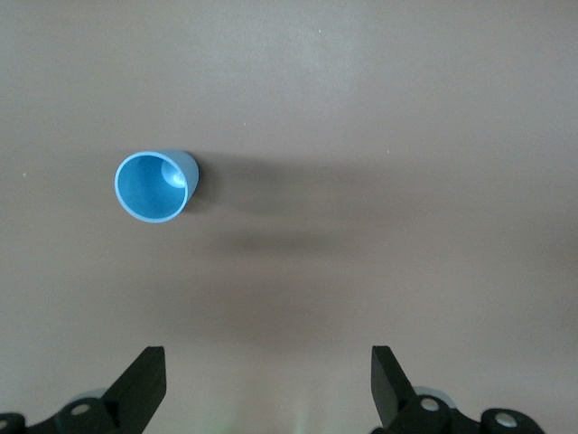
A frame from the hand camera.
the blue cup near x=155, y=181 forward distance from tips along the gripper's axis: 12.3 inches
sideways alignment to the blue cup near x=155, y=181: 6.8 inches left
the blue cup near x=155, y=181 vert. offset from the tool axis, wrist cam: 3.5 inches up
